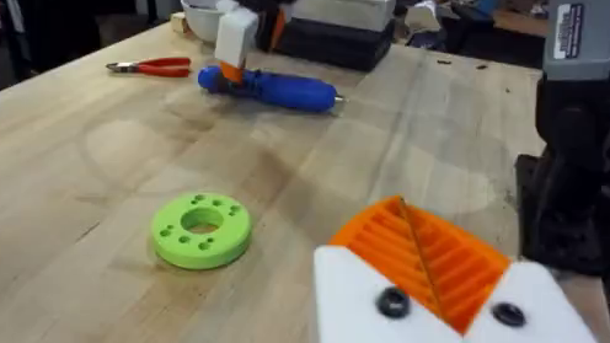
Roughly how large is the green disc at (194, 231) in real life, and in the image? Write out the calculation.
Real size ~ 8.6 cm
Endpoints: (151, 231), (251, 231)
Size in the image = 251 - 151 = 100 px
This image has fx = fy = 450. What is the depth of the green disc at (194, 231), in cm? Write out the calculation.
Depth = focal length * real size / size in the image = 450 * 8.6 / 100 = 38.7 cm
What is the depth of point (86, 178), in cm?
48.0
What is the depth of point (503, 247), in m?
0.432
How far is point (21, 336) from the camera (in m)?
0.320
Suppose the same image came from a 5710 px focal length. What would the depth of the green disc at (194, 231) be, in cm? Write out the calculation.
Depth = focal length * real size / size in the image = 5710 * 8.6 / 100 = 491.1 cm
